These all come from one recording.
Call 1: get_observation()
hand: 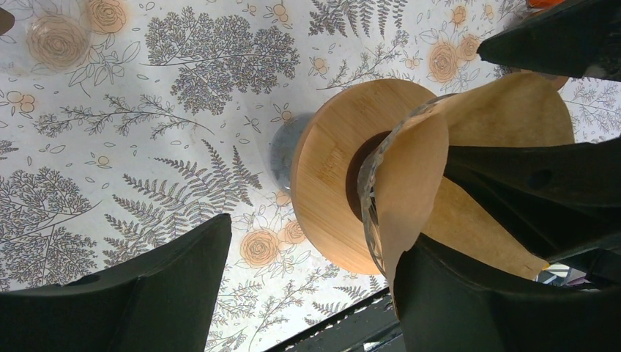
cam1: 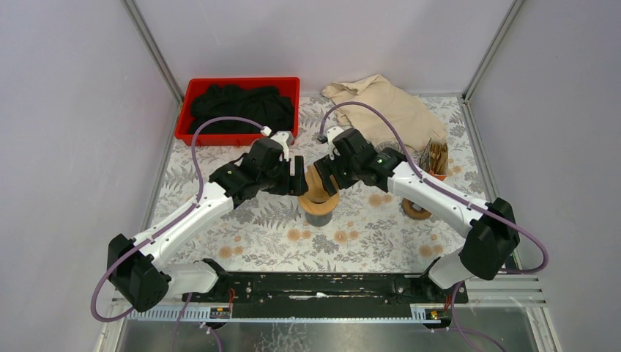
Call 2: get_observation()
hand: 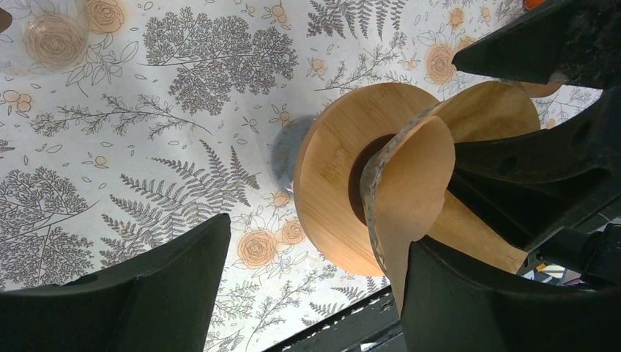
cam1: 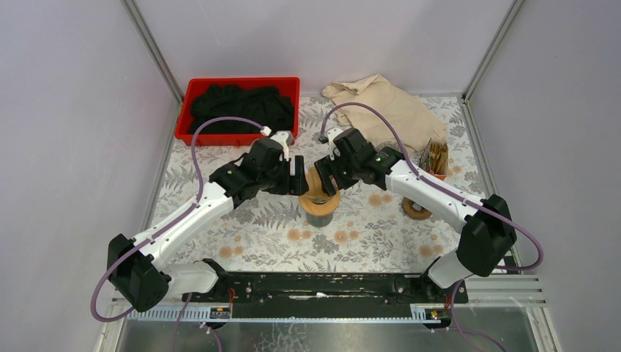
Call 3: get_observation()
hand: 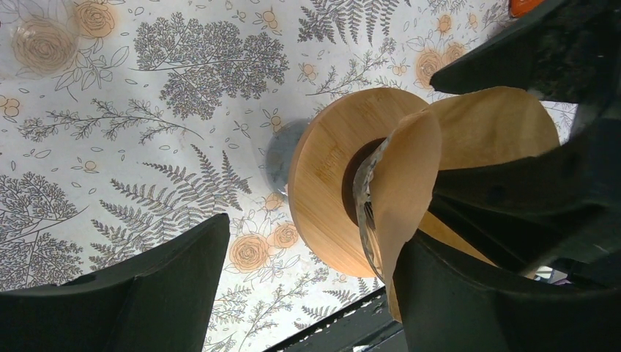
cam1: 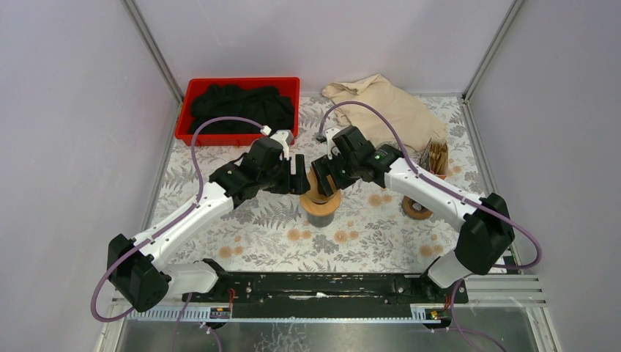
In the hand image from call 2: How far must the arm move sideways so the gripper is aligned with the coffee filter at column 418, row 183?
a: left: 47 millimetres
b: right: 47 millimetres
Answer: b
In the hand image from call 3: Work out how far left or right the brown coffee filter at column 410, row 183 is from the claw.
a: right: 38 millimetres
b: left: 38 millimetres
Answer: a
